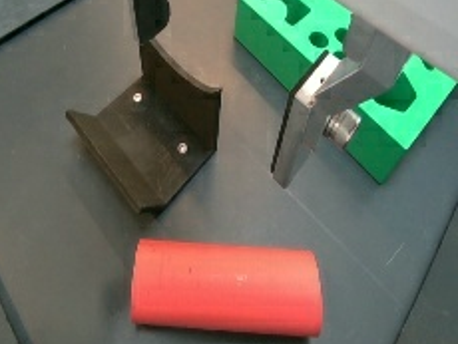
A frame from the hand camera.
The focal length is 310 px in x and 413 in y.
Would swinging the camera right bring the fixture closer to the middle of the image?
no

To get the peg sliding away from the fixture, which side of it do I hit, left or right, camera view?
left

